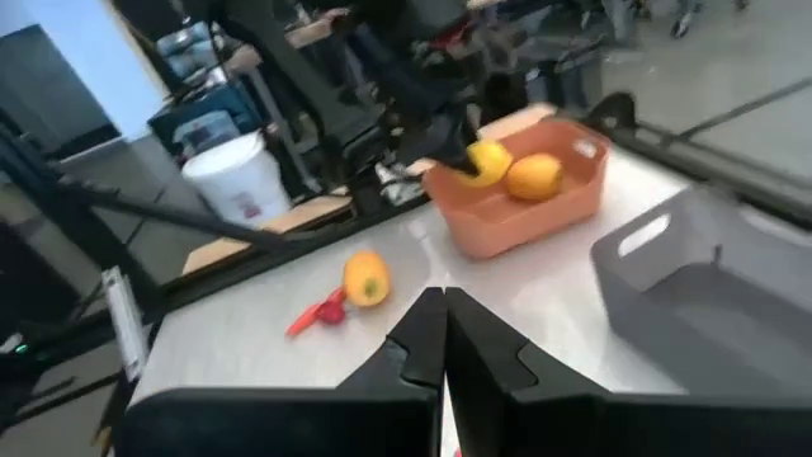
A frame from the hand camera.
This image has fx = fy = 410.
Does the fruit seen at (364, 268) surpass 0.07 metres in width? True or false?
false
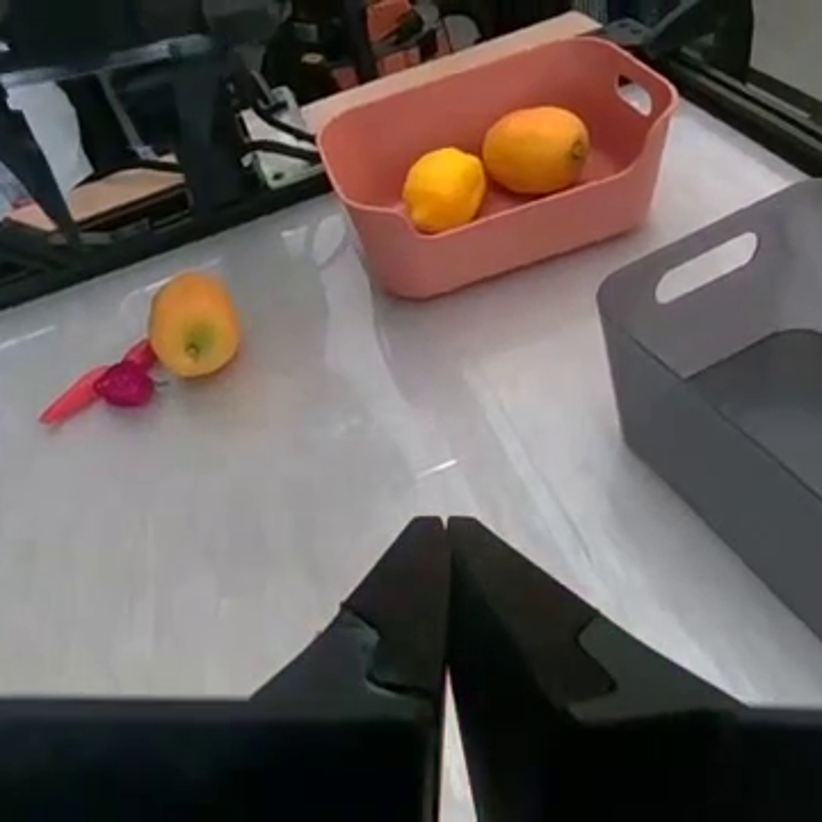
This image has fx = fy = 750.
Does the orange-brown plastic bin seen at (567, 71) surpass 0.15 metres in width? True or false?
true
